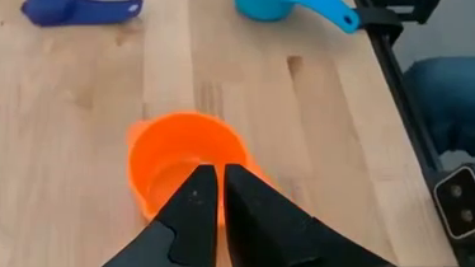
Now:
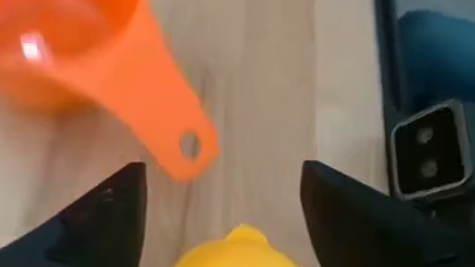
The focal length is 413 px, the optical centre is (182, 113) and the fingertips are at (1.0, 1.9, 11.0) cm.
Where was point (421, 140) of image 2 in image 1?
[455, 194]
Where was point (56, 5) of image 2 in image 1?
[186, 161]
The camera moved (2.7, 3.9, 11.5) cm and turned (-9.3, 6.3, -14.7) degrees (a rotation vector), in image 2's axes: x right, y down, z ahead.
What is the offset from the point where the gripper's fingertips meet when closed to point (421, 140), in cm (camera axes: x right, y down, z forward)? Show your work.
In image 1: (455, 194)
Lens distortion: small
With the camera's turn undone = (455, 194) rotated by (9.3, -6.3, 14.7) degrees = (369, 179)
Disparity in x = 369 - 421 = -52 px
Pixels from centre = 369 - 182 = 187 px
Depth = (focal length * move right - pixels from centre * move ahead) / disparity = (413 * 2.7 - 187 * 11.5) / (-52) = (1115.1 - 2150.5) / (-52) = -1035.4 / (-52) = 19.9 cm
Right of the camera = (x - centre x) * depth / focal length = (421 - 182) * 19.9 / 413 = 11.5 cm
Down from the camera = (y - centre y) * depth / focal length = (140 - 113) * 19.9 / 413 = 1.3 cm
From the fingertips = (right, down, depth) - fingertips = (11.5, 1.3, 19.9) - (1.0, 1.9, 11.0) = (10.5, -0.6, 8.9) cm
If I closed now, would that point be between the fingertips? no
